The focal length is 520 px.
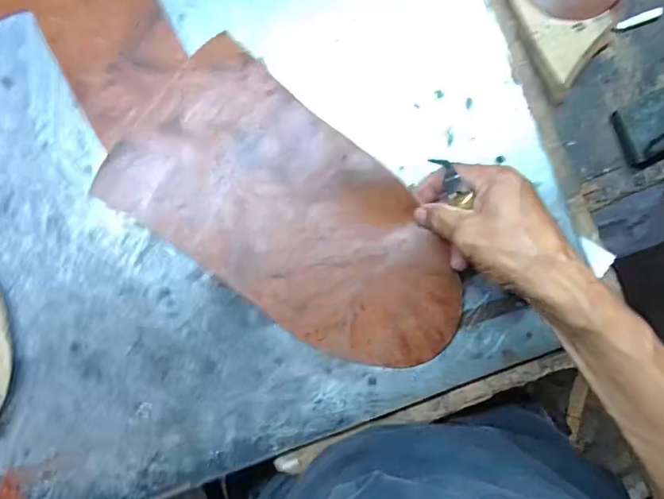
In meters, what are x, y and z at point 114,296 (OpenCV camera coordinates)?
(-0.173, 0.038, 0.417)

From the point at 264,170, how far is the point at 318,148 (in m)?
0.047

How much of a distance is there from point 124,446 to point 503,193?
34.7 cm

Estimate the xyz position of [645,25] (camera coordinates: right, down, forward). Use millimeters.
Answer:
(290, -207, 484)

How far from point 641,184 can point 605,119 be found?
0.229ft

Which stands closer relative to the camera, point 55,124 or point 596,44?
point 55,124

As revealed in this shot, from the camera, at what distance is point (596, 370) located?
32.6 cm

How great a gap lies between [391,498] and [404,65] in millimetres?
331

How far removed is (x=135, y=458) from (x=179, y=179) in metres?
0.224

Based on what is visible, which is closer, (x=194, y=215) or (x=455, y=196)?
(x=455, y=196)

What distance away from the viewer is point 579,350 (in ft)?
1.080

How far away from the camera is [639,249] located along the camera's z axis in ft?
4.040

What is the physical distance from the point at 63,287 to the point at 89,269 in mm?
24

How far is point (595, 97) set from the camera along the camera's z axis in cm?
47.2

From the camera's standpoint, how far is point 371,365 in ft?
1.389

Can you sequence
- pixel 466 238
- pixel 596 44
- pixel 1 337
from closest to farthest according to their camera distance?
pixel 466 238 < pixel 1 337 < pixel 596 44

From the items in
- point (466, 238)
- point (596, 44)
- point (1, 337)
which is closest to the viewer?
point (466, 238)

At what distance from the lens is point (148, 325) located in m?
0.420

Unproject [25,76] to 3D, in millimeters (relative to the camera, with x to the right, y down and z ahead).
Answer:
(-244, -137, 416)

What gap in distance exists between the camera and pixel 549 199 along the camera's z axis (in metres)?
0.434

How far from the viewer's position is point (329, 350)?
425 mm

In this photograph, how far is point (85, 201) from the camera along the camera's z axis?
417mm
